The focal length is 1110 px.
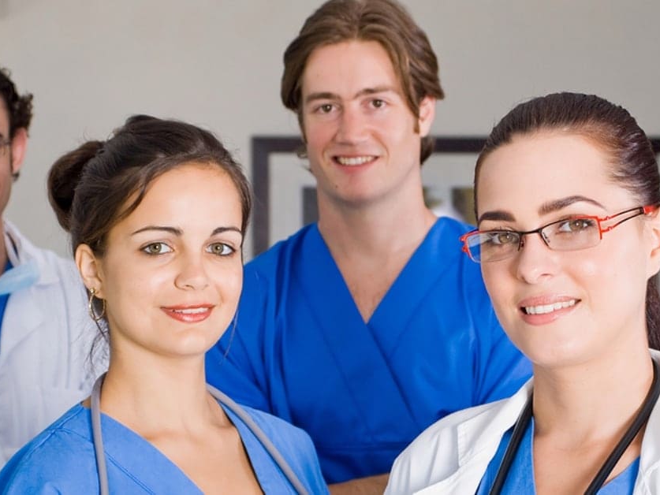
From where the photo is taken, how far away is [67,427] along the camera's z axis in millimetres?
1756

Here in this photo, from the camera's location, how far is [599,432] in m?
1.62

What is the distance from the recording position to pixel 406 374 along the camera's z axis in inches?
93.3

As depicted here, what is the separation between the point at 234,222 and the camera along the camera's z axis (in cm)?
187

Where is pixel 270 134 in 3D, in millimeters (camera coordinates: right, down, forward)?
(-206, -395, 3871)

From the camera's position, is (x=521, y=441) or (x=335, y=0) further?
(x=335, y=0)

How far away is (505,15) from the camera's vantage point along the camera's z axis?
13.0ft

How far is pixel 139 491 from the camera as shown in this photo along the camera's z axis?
69.4 inches

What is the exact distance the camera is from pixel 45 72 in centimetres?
380

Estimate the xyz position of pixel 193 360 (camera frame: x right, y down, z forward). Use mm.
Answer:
(-231, 192, 1880)

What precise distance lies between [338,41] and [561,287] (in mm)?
1038

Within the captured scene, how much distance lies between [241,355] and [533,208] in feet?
3.29

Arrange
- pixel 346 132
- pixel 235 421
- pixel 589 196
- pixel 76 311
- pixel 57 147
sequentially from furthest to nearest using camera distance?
pixel 57 147 → pixel 76 311 → pixel 346 132 → pixel 235 421 → pixel 589 196

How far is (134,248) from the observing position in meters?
1.80

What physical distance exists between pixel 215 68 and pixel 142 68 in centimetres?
25

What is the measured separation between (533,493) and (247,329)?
3.06 ft

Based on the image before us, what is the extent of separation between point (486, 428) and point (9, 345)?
1.43 m

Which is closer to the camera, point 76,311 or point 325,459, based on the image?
point 325,459

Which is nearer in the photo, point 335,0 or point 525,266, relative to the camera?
point 525,266

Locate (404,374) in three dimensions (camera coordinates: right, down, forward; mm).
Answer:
(158, 272, 2371)

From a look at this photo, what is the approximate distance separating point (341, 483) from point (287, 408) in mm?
233

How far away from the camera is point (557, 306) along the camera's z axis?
1.54 metres

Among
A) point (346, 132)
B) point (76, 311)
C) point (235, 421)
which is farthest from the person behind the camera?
point (76, 311)
